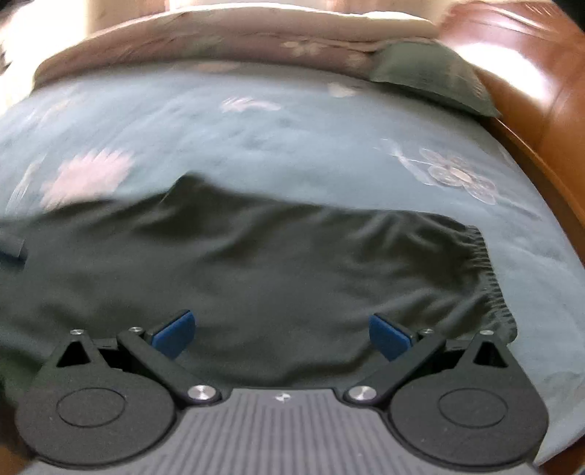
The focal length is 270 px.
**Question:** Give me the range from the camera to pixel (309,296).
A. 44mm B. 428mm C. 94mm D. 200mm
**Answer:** D.

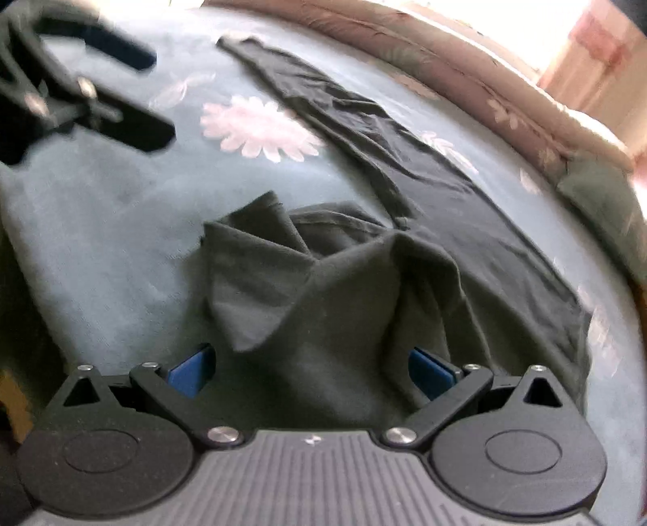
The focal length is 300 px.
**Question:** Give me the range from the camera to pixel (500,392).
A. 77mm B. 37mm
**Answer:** A.

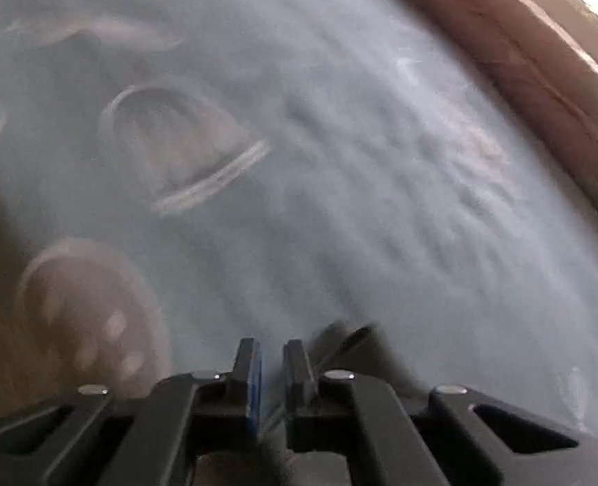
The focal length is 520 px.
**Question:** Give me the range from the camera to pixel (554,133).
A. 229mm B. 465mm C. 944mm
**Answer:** C.

